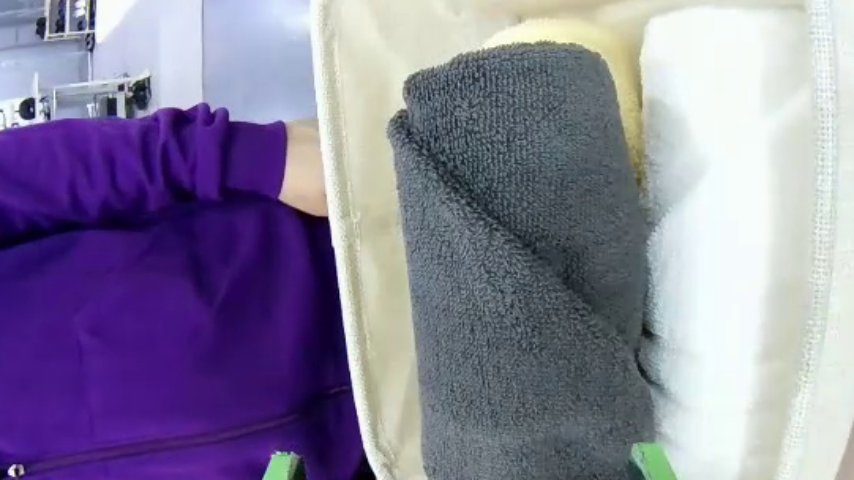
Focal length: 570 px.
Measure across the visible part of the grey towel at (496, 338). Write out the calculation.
Real size ≈ 7.7 cm
Opposite edges: (416, 347), (639, 323)
Apparent size = √((639 - 416)² + (347 - 323)²) = 224 px
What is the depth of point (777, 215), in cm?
16.8
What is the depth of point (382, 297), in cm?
29.9
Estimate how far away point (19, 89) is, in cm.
315.8
